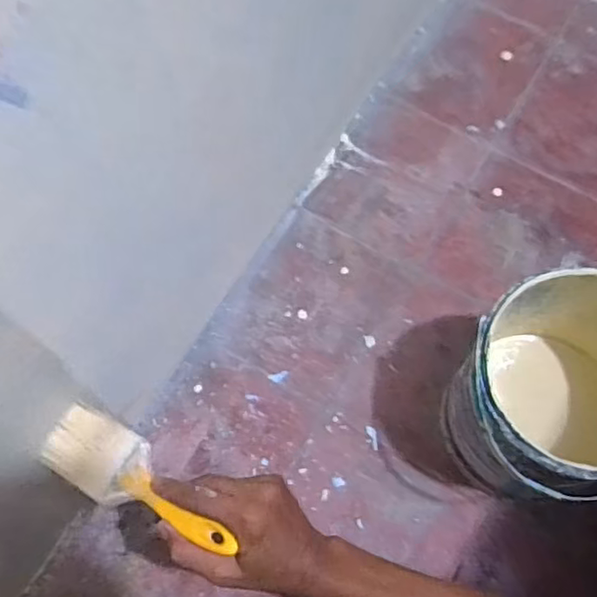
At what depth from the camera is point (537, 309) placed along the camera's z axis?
1.960 ft

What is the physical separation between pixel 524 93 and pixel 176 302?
0.523 m

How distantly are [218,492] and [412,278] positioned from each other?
0.397m

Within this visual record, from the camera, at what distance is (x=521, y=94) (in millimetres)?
828

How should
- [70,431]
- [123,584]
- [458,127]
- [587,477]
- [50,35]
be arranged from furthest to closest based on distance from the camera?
[458,127]
[123,584]
[70,431]
[587,477]
[50,35]

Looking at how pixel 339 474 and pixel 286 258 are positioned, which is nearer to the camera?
pixel 339 474

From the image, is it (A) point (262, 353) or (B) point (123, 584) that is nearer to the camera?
(B) point (123, 584)

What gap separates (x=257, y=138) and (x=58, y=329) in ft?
0.950

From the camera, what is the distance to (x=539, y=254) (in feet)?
2.465

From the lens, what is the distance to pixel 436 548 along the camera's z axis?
60.9 centimetres

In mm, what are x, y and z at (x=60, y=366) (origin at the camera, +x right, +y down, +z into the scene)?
(-185, 55, 494)

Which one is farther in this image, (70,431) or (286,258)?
(286,258)

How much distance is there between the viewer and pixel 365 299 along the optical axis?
2.403ft

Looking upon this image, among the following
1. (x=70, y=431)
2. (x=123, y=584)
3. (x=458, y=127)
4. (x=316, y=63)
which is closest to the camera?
(x=70, y=431)

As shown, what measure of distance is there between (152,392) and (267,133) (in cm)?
29.4

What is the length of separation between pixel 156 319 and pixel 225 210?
13.0cm

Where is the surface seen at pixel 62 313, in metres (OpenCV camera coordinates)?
(-0.173, 0.013, 0.470)

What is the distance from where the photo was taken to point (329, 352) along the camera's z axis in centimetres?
70.3

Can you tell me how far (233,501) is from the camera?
0.423m

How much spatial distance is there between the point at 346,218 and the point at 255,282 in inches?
5.39

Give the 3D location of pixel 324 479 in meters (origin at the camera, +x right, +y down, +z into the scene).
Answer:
(0.028, 0.194, 0.647)

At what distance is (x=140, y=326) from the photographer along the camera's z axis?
0.581 meters

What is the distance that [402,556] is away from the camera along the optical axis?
2.003 ft
